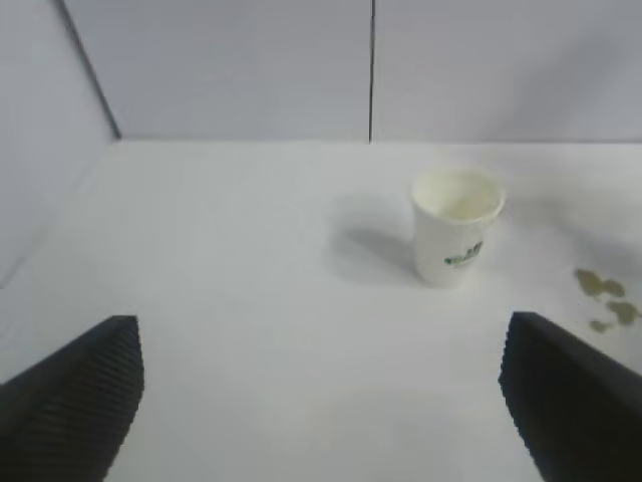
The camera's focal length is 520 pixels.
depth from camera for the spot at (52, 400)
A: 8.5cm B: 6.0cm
A

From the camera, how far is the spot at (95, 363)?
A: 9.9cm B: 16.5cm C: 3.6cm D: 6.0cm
A

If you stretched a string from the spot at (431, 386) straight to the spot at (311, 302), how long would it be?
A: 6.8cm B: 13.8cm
B

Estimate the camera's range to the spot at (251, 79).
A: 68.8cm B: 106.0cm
A

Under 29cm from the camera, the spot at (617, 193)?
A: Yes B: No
B

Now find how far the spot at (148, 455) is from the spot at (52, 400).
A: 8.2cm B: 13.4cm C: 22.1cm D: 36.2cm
D

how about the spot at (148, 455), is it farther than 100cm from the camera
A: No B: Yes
A

